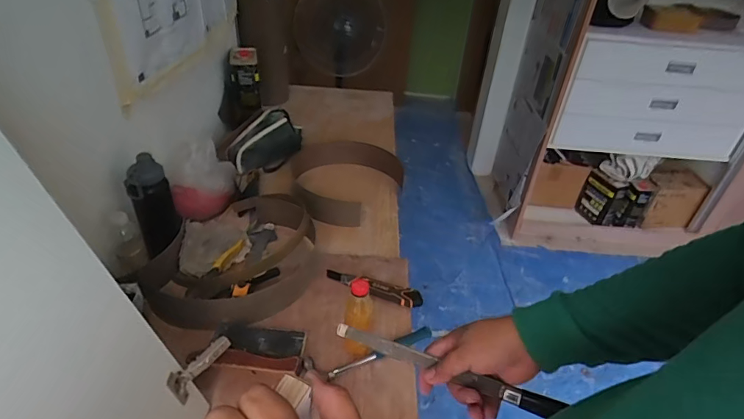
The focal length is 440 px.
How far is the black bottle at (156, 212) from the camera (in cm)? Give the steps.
Edges: (136, 155), (167, 245)
Actual size ≈ 20.9 cm
Size in the image = √((167 - 136)² + (245 - 155)²) = 95 px
Distance = focal length × actual size / size in the image = 440 × 20.9 / 95 = 96.8 cm
